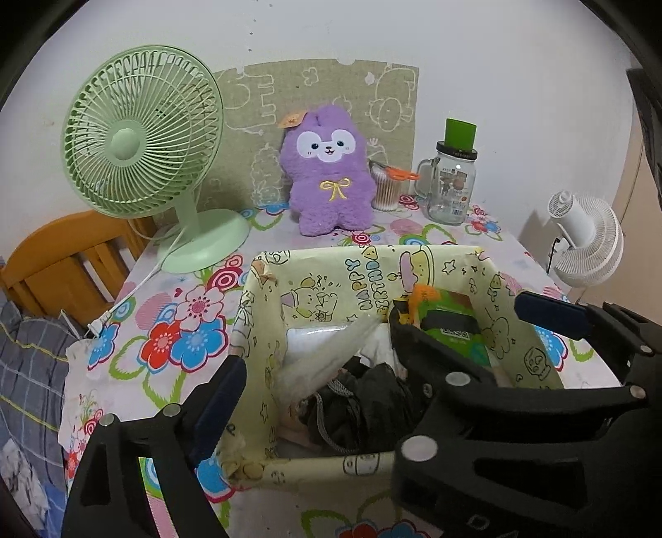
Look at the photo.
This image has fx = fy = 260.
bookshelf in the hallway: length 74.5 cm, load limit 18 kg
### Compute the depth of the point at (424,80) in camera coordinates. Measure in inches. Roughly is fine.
About 13 in from the camera.

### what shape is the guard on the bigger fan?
round

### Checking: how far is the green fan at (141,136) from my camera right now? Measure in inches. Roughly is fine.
Roughly 6 in.

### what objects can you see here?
two fans, purple plush toy, glass jar, patterned bin with items, floral tablecloth, gripper

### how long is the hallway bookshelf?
The hallway bookshelf is 74.5 cm long.

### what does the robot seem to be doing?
It seems to be picking an item from, or placing one into, the bin on the table.

